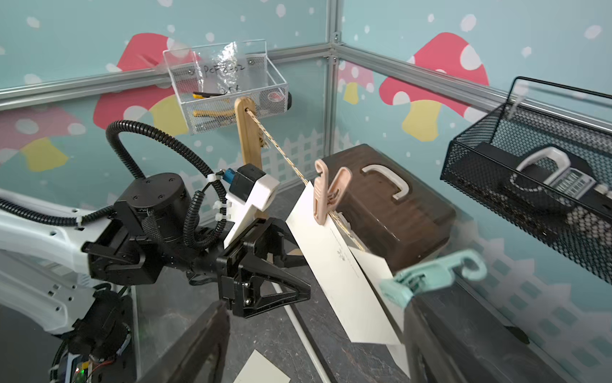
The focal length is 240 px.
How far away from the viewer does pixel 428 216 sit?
19.58 inches

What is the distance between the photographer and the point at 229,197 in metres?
0.284

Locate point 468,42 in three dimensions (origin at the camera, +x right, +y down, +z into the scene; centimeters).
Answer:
(32.3, -27.7, 46.0)

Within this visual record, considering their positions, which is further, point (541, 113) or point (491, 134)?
point (491, 134)

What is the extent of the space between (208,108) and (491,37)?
0.574 m

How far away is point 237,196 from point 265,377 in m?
0.401

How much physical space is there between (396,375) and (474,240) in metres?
0.345

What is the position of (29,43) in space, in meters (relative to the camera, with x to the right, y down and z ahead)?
(-0.515, -0.257, 0.454)

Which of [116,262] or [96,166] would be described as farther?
[96,166]

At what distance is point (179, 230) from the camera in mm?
289

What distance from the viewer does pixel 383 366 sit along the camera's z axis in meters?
0.505

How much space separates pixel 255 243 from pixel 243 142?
14.3cm

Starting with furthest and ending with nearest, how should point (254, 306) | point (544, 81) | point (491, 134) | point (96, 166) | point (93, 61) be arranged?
point (96, 166)
point (93, 61)
point (491, 134)
point (544, 81)
point (254, 306)

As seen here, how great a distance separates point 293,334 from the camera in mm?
549

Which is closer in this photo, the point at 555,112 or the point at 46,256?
the point at 46,256

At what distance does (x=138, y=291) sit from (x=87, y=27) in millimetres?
556

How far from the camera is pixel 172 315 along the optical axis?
0.582m

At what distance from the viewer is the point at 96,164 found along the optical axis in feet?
2.008

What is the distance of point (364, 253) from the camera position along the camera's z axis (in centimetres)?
19.0

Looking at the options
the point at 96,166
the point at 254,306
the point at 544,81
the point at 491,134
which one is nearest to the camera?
the point at 254,306

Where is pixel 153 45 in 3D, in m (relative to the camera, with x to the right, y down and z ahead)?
(-0.346, -0.309, 0.546)

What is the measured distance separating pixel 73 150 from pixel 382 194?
28.41 inches

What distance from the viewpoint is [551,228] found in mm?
304
